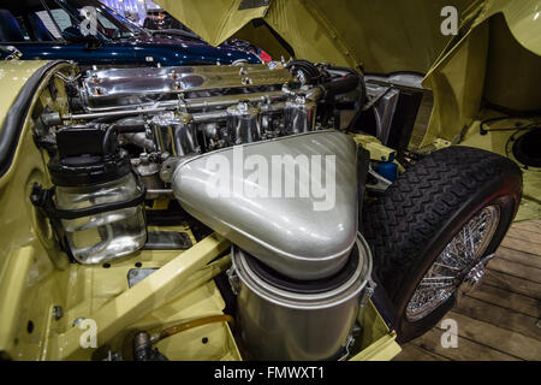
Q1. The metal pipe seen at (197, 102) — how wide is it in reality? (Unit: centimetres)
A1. about 2.5 centimetres

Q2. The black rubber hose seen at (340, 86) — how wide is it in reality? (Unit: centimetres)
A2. about 4.4 centimetres

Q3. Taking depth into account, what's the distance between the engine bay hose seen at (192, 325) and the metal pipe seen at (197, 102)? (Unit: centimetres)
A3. about 53.4 centimetres

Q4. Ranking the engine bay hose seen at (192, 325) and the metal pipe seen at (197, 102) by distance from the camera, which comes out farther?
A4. the metal pipe

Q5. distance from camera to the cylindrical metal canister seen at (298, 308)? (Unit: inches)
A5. about 20.2 inches

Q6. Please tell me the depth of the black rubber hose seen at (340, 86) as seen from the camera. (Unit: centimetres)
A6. about 108.2 centimetres

